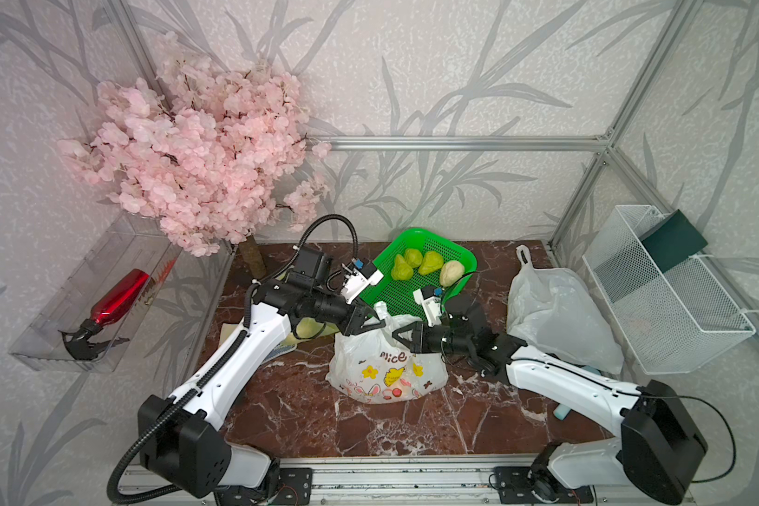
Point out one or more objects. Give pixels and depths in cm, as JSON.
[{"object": "pink cherry blossom tree", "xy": [212, 155], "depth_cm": 73.2}, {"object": "red black hair brush", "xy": [80, 343], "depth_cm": 59.6}, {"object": "green pear with stem", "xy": [401, 271], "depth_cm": 107.1}, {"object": "white plastic bag", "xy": [558, 305], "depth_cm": 98.1}]
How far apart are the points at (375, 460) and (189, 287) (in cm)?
73.0
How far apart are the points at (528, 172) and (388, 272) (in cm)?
54.1
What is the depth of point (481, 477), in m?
0.797
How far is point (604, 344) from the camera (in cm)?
91.1
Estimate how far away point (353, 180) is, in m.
1.087
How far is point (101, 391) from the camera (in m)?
0.710
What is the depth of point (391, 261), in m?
1.112
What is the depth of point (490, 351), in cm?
61.3
